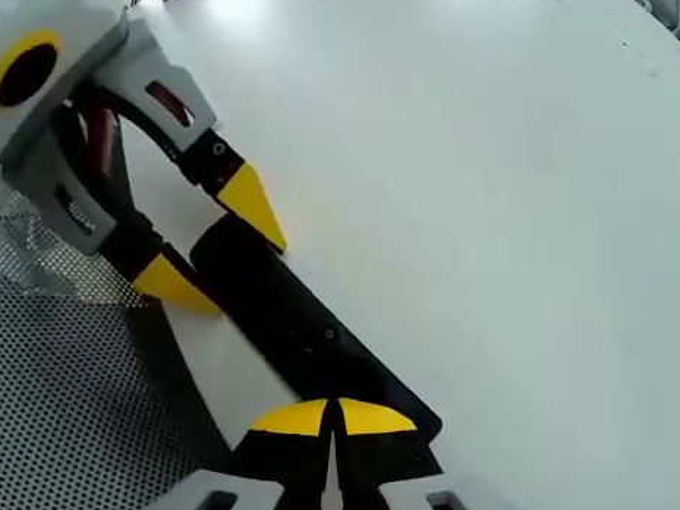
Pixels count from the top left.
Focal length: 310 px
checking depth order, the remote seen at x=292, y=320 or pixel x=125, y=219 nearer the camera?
pixel x=125, y=219

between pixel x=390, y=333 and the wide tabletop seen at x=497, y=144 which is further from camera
wide tabletop seen at x=497, y=144

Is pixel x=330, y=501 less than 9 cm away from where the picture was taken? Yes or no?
No

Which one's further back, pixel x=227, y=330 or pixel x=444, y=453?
pixel x=227, y=330

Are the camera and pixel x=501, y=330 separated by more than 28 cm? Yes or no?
No

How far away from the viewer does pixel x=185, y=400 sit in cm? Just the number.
14.7

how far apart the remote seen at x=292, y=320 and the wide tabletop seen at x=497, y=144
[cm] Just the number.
16.9

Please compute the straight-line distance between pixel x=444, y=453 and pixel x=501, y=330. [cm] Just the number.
7.1

